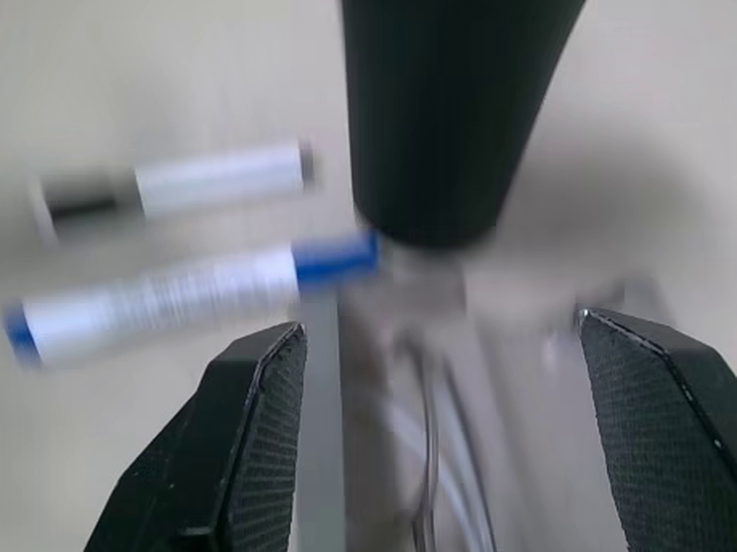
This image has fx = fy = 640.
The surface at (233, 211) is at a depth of 25.4 cm.
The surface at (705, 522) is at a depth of 6.4 cm.
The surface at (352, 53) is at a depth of 19.7 cm.
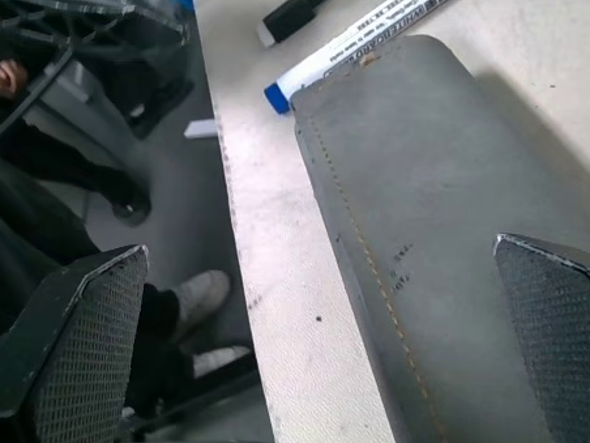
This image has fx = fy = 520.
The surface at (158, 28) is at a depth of 16.7 cm.
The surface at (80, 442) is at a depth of 6.8 cm.
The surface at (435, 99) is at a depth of 15.2 cm.
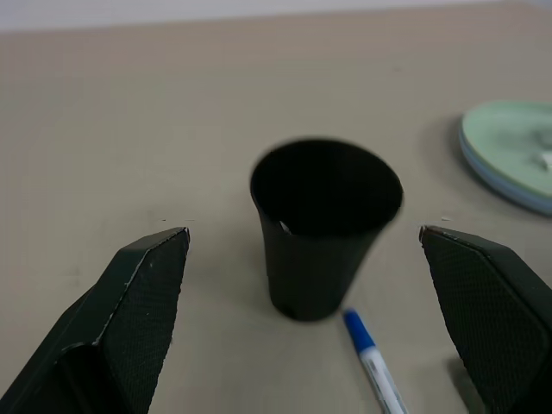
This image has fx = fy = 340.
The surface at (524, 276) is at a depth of 6.7 cm.
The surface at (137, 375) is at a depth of 6.8 cm.
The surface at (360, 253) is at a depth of 19.2 cm.
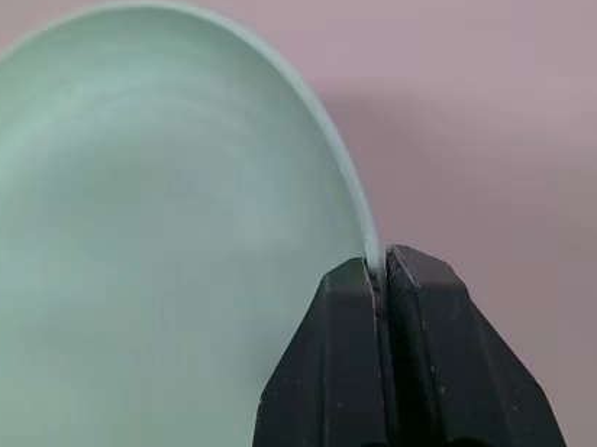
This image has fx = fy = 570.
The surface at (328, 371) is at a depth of 6.7 cm.
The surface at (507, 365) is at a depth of 6.7 cm.
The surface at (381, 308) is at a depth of 8.7 cm.
